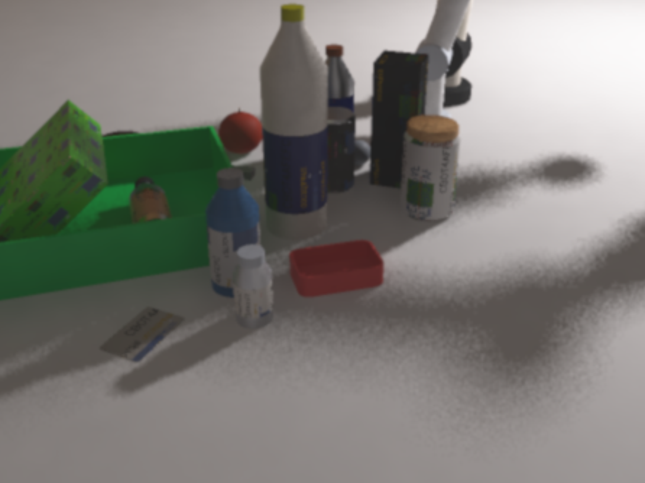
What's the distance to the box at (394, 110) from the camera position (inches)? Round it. 43
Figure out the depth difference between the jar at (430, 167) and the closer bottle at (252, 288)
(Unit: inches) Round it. 8
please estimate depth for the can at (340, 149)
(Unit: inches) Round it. 43
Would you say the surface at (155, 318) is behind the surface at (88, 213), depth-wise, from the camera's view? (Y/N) N
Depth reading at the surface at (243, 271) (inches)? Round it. 32
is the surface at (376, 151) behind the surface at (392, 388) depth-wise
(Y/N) Y
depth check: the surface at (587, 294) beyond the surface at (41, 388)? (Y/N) Y
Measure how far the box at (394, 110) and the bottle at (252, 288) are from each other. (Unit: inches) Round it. 16
